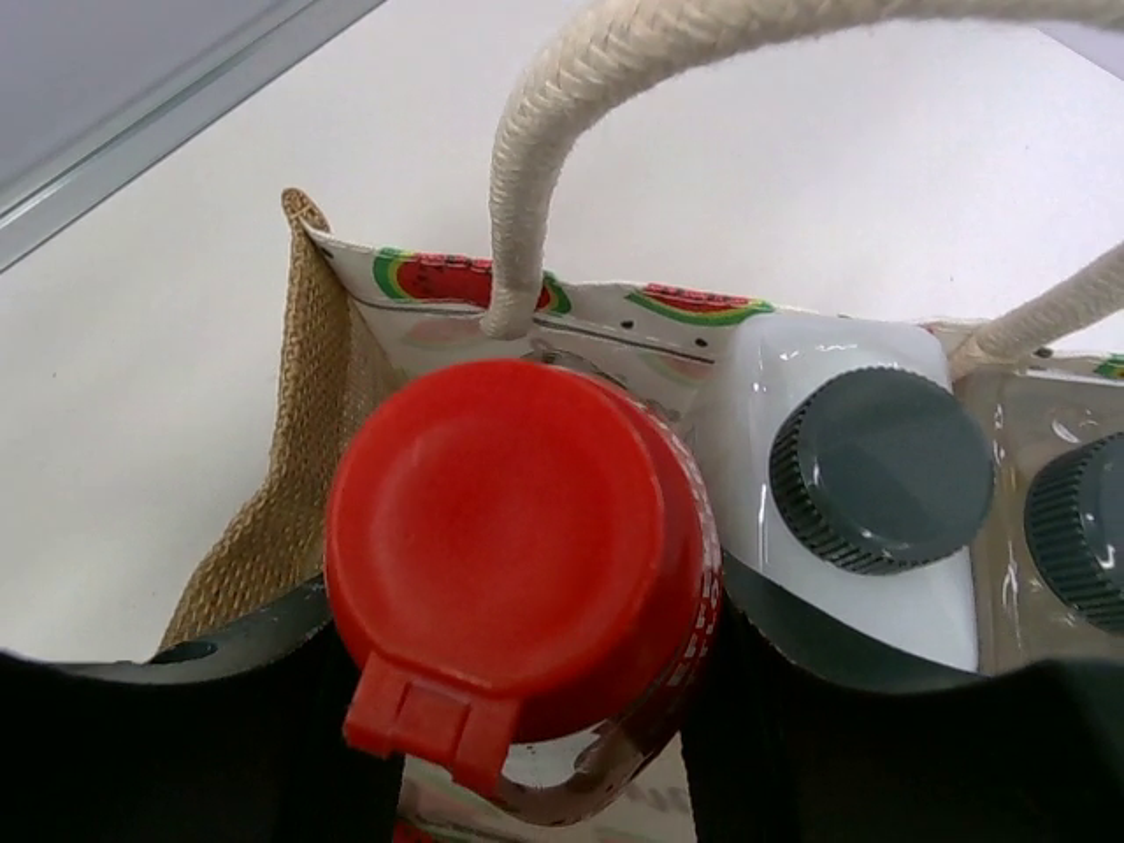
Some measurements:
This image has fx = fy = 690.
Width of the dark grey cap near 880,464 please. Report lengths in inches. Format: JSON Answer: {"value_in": 1.4}
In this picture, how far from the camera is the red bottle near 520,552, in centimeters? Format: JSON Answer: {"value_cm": 7.3}
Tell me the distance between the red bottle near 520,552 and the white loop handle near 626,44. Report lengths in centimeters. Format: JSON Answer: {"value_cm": 5.6}
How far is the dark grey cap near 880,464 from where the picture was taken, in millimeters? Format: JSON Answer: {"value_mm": 116}
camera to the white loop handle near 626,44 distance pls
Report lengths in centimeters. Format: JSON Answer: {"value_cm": 7.4}
